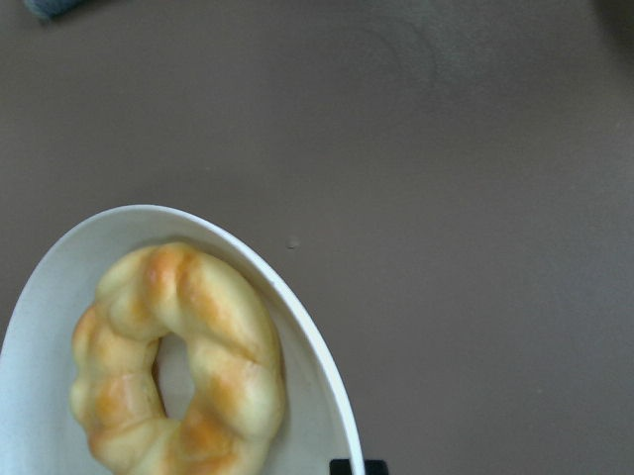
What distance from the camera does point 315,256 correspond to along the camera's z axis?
0.725ft

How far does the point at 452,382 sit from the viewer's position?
0.663ft

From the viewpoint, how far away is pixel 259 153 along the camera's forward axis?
0.23 m

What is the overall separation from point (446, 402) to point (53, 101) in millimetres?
268

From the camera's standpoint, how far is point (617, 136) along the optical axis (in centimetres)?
19.1

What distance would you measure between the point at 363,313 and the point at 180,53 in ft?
0.55

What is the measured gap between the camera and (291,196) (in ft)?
0.74

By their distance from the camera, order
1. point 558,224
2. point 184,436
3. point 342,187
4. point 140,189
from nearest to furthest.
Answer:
1. point 184,436
2. point 558,224
3. point 342,187
4. point 140,189

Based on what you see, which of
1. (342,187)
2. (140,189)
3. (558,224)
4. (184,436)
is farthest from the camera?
(140,189)

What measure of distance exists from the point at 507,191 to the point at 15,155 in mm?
274

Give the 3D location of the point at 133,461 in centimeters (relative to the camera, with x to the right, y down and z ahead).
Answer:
(-7.4, 9.0, 18.2)

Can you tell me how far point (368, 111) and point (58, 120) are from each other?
18.0 cm

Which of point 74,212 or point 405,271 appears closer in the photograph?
point 405,271

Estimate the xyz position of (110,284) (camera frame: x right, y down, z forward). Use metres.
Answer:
(-0.087, 0.020, 0.193)

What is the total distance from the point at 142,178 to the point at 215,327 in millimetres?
120

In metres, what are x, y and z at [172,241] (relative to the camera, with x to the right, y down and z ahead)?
(-0.061, 0.002, 0.191)

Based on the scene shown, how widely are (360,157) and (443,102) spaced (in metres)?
0.04

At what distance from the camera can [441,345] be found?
0.669 ft

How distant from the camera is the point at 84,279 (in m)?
0.21

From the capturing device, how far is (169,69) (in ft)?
0.81

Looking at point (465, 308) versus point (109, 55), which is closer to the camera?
point (465, 308)

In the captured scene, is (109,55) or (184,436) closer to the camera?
(184,436)

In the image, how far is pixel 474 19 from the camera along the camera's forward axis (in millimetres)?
209
